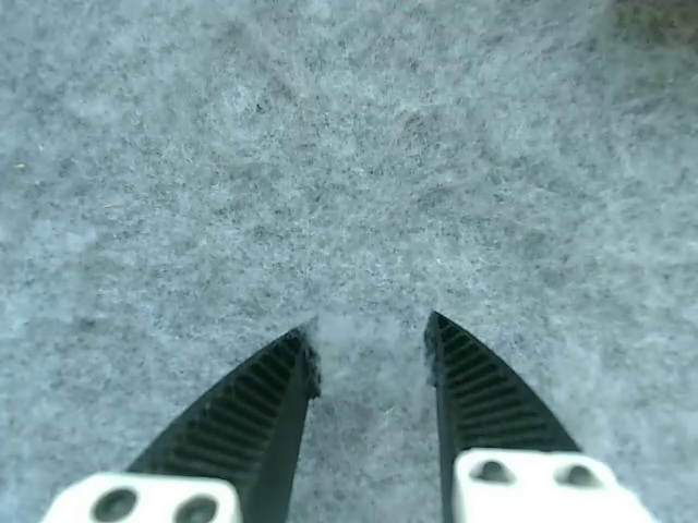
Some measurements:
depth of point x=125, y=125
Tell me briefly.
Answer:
13.7 cm from the camera.
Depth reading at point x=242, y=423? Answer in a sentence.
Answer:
That's 9.2 cm.
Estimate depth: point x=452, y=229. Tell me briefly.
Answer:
13.1 cm, roughly.
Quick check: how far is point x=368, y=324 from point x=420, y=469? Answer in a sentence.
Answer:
That's roughly 4.0 cm.
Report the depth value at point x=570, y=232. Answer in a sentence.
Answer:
I'd estimate 12.9 cm.
